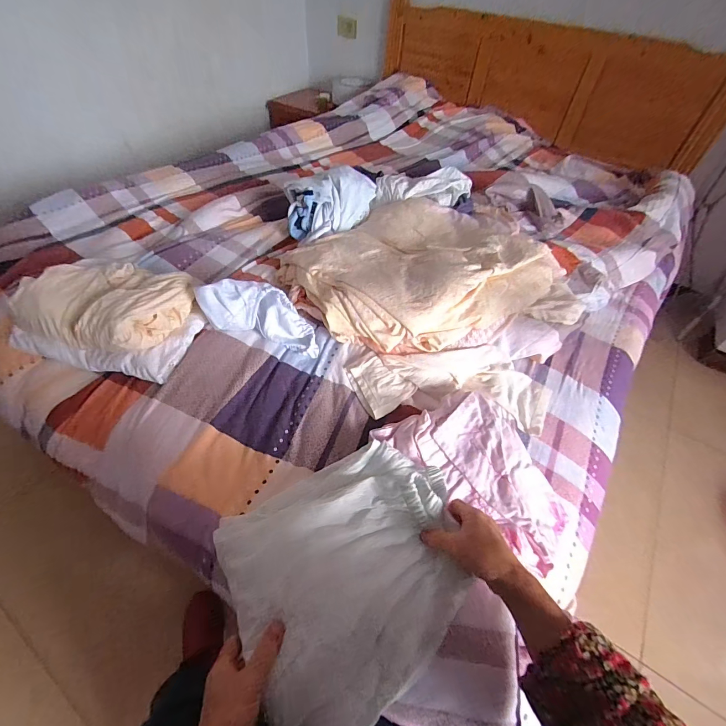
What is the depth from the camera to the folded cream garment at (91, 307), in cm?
67.0
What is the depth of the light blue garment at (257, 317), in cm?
69.4
